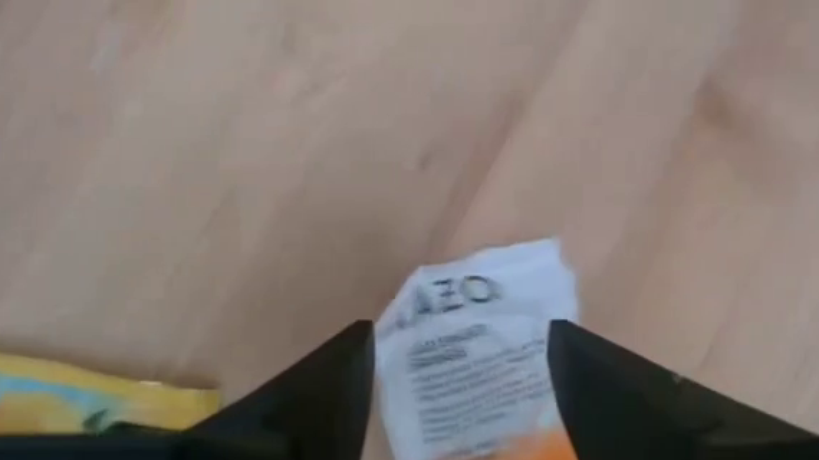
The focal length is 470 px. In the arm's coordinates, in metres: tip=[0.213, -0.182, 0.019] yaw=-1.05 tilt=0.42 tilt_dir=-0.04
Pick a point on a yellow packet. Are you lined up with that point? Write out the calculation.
Yellow packet: pixel (45, 406)
Where the gripper would land: (438, 331)
Gap right in the picture ≈ -0.102 m
Gap up in the picture ≈ -0.017 m
Picture right, in the arm's axes = (cos(yaw), sin(yaw)) = (cos(-1.05), sin(-1.05)) = (0.498, -0.867)
Picture up, in the arm's axes = (-sin(yaw), cos(yaw)) = (0.867, 0.498)
Move = gap right * picture right + gap up * picture up = -0.102 * (0.498, -0.867) + (-0.017) * (0.867, 0.498) = (-0.066, 0.080) m
Target = tip + move = (0.213, -0.182) + (-0.066, 0.080) = (0.147, -0.102) m
Distance to move = sqrt((-0.066)^2 + 0.080^2) = 0.104 m
Lined up (within 0.02 m)? 0.104 >= 0.02, so no
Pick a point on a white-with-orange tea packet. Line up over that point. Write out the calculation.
White-with-orange tea packet: pixel (483, 375)
Where the gripper would land: (438, 331)
Gap right in the picture ≈ 0.014 m
Gap up in the picture ≈ -0.014 m
Picture right, in the arm's axes = (cos(yaw), sin(yaw)) = (cos(-1.05), sin(-1.05)) = (0.498, -0.867)
Picture up, in the arm's axes = (-sin(yaw), cos(yaw)) = (0.867, 0.498)
Move = gap right * picture right + gap up * picture up = 0.014 * (0.498, -0.867) + (-0.014) * (0.867, 0.498) = (-0.005, -0.019) m
Target = tip + move = (0.213, -0.182) + (-0.005, -0.019) = (0.208, -0.201) m
Distance to move = sqrt((-0.005)^2 + (-0.019)^2) = 0.01965 m
Lined up already (within 0.02 m)? 0.01965 < 0.02, so yes
